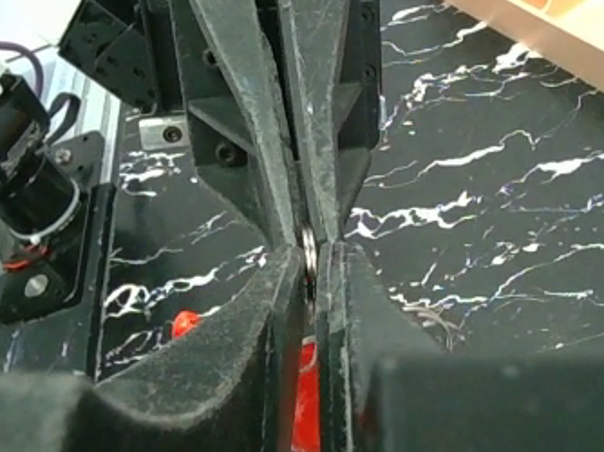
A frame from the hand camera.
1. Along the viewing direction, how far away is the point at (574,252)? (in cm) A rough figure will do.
Approximately 43 cm
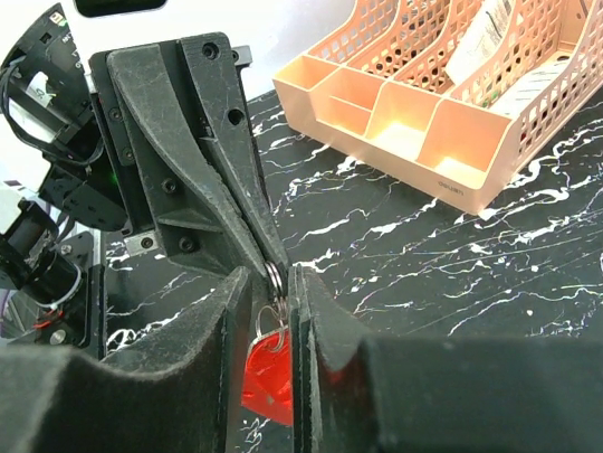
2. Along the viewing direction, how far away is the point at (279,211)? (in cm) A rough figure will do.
Approximately 56 cm
